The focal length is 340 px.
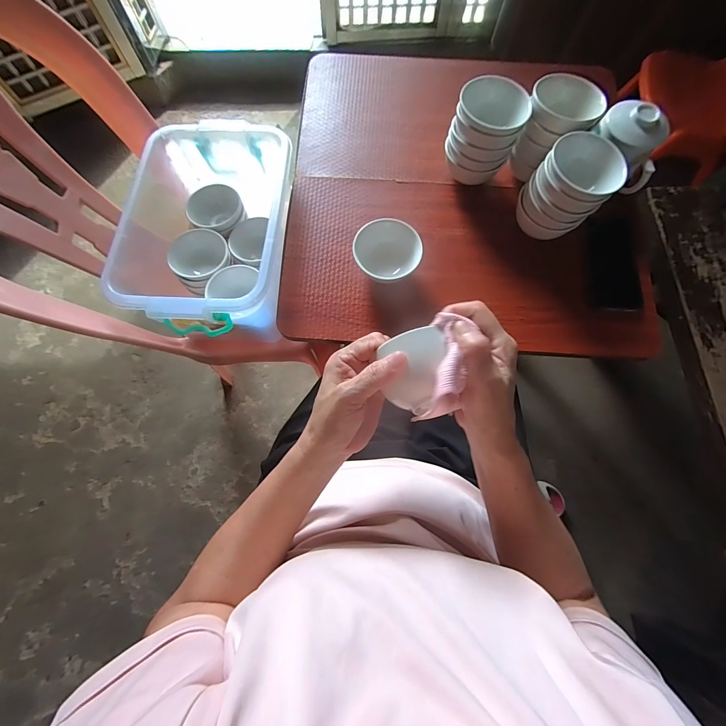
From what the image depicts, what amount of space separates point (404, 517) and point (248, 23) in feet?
5.358

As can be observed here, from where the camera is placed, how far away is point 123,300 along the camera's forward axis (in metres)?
0.451

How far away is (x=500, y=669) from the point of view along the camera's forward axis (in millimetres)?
212

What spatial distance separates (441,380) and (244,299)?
30.9 cm

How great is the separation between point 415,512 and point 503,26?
1575 mm

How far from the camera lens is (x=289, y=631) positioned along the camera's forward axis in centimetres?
20.9

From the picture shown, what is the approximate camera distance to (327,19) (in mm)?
1125

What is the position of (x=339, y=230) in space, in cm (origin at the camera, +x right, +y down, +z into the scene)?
(-3.9, -21.6, 55.6)

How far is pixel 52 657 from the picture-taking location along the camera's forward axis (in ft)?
2.638

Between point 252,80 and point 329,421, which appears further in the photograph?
point 252,80

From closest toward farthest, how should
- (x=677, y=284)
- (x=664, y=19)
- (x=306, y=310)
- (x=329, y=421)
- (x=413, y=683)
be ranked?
(x=413, y=683) → (x=329, y=421) → (x=306, y=310) → (x=677, y=284) → (x=664, y=19)

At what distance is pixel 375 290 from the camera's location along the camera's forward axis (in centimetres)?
52.9

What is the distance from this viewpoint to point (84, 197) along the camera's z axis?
1.744ft

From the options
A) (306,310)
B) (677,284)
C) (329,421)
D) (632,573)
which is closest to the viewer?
(329,421)

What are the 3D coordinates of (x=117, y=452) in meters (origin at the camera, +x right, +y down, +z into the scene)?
(-0.686, 0.251, 0.955)

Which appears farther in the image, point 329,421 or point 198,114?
point 198,114

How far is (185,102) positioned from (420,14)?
0.876m

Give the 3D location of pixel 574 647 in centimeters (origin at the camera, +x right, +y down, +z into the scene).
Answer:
(13.6, 18.3, 22.0)

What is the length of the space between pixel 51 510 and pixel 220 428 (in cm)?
45.0

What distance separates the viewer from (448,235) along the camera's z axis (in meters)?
0.553

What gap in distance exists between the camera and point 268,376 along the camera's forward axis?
3.421ft

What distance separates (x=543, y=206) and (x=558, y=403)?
728mm

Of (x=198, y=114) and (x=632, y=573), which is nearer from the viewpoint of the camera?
(x=632, y=573)
